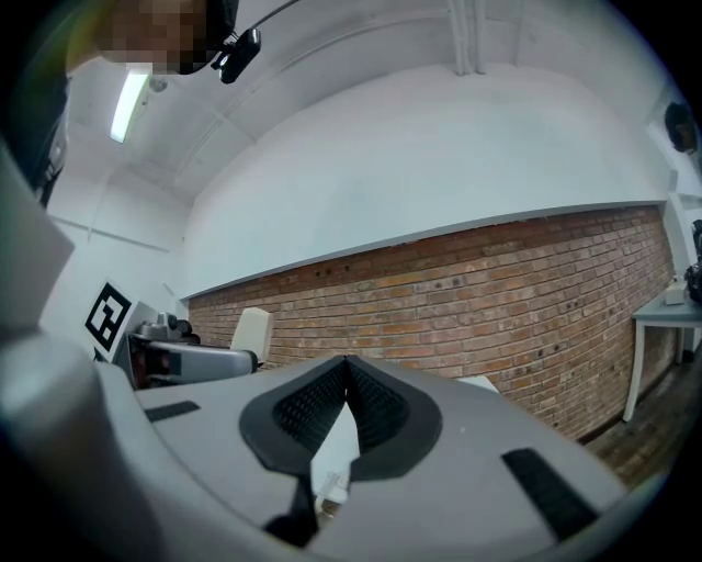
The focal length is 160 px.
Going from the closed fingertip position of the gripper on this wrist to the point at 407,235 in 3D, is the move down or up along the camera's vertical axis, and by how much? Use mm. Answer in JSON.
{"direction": "up", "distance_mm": 237}

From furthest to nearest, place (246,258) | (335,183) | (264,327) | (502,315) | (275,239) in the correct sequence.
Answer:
1. (246,258)
2. (275,239)
3. (335,183)
4. (502,315)
5. (264,327)

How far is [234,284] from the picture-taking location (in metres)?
1.341

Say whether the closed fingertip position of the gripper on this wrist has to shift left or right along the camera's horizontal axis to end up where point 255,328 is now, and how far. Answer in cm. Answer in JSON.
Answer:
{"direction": "left", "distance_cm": 8.7}

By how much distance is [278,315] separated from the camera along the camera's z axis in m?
1.063

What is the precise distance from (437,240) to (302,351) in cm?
97.8

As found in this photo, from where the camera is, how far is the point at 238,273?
110.8cm

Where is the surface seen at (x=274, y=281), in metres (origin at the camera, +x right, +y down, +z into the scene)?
(-0.540, 0.027, 1.124)

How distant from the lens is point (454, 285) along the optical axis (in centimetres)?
68.8

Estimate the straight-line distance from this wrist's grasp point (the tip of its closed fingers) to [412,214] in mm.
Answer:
716

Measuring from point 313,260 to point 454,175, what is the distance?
828 mm

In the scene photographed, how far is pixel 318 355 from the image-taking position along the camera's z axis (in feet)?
2.942

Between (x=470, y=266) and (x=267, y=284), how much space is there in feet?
4.167

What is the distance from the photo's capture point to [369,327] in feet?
2.670

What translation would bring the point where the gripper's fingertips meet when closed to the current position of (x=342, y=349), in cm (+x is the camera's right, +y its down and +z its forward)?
(-3.4, 33.3, 74.1)

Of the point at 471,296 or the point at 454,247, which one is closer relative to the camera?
the point at 471,296

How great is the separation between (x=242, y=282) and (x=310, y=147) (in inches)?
48.05

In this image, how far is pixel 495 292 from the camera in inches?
23.94

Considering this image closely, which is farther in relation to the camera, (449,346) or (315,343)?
(315,343)

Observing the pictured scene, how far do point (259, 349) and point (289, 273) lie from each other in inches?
39.38

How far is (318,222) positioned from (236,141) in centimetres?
194.0

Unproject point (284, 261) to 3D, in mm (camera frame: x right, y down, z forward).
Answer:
(-383, -93, 926)

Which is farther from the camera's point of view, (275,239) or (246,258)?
(246,258)

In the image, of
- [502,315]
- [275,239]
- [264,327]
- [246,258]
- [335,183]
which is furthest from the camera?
[246,258]

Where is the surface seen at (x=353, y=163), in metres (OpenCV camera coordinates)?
(0.020, -0.664, 0.848)

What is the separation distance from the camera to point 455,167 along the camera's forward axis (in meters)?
0.621

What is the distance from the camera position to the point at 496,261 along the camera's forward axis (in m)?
0.622
